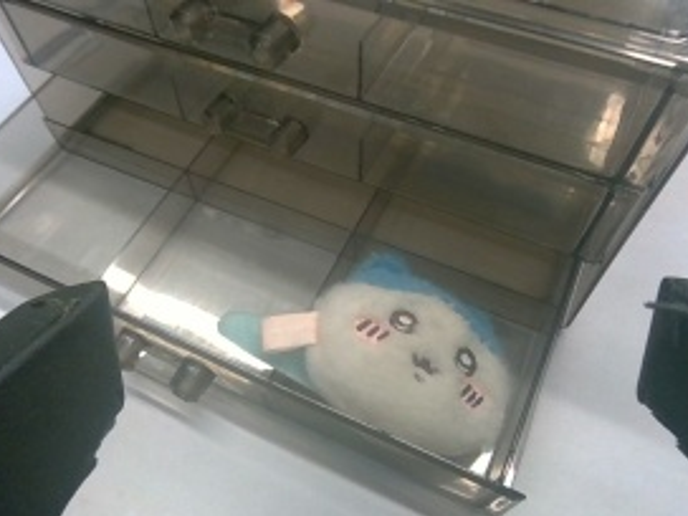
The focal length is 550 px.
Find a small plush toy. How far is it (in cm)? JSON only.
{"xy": [390, 347], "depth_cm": 14.9}
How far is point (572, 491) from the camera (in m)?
0.166
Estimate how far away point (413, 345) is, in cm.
15.0
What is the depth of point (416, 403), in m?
0.146
